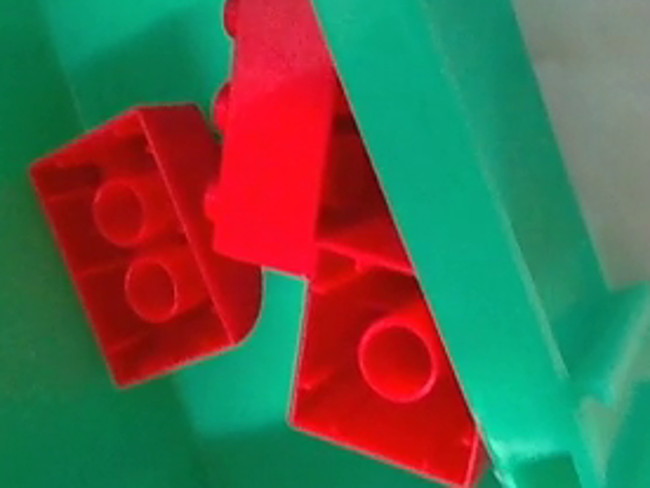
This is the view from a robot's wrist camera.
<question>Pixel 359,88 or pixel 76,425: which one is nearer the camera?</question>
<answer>pixel 359,88</answer>
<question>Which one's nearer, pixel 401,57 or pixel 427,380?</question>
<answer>pixel 401,57</answer>
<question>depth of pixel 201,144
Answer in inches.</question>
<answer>approximately 7.2 inches</answer>
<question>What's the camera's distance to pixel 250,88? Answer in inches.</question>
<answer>approximately 6.1 inches</answer>
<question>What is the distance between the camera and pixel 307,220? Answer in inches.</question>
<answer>approximately 6.0 inches</answer>
